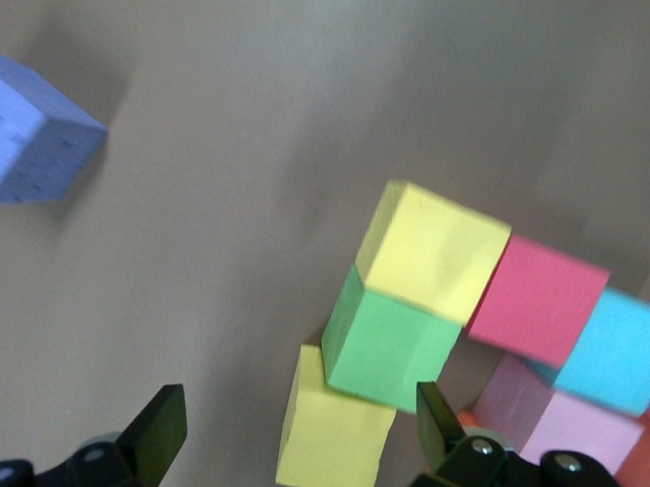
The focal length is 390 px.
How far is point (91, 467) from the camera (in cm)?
9.7
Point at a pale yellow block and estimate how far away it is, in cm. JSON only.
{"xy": [430, 253], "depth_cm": 20.8}
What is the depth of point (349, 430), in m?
0.224
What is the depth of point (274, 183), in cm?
26.0
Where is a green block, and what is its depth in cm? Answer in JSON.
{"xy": [387, 345], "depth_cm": 21.7}
